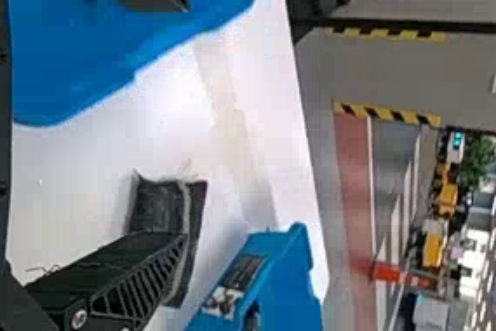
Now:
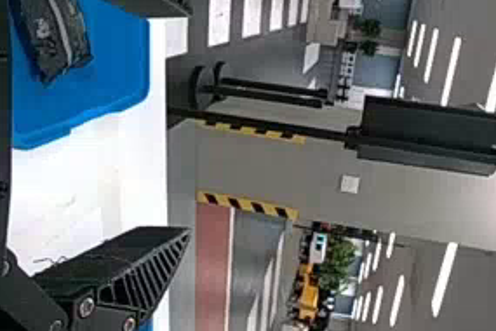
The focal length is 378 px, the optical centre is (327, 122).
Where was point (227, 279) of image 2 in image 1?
[369, 180]
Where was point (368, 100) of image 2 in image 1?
out of view
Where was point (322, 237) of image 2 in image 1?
[460, 137]
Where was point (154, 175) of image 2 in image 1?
[286, 107]
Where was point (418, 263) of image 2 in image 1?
out of view
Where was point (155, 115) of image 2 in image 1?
[277, 29]
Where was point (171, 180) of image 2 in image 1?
[306, 94]
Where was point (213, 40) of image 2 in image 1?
out of view
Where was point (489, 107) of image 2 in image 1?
out of view
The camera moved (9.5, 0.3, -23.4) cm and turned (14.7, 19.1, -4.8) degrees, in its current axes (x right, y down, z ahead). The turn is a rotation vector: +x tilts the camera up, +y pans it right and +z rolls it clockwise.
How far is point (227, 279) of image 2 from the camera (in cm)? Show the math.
Match in image 1: (369, 180)
Lens distortion: small
Without the rotation = (369, 180) rotated by (-14.7, -19.1, 4.8) degrees = (229, 287)
Disparity in y = 287 - 279 = 8 px, too small to triangulate
Depth by eye: about 416.4 cm
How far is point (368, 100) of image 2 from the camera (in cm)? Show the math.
Match in image 1: out of view, so can't triangulate
Depth by eye: about 190.5 cm
